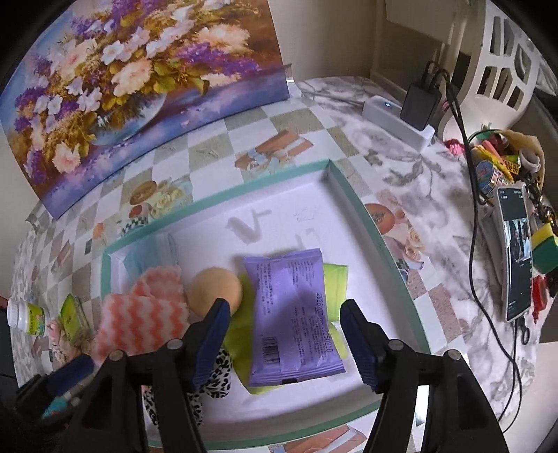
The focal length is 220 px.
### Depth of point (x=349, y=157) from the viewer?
Looks like 9.7 in.

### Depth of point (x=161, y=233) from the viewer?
Looks like 7.9 in.

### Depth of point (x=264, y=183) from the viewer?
Looks like 8.4 in.

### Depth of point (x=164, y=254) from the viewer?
Looks like 7.6 in.

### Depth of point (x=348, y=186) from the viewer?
Looks like 7.8 in.

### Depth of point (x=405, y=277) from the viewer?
Looks like 7.2 in.

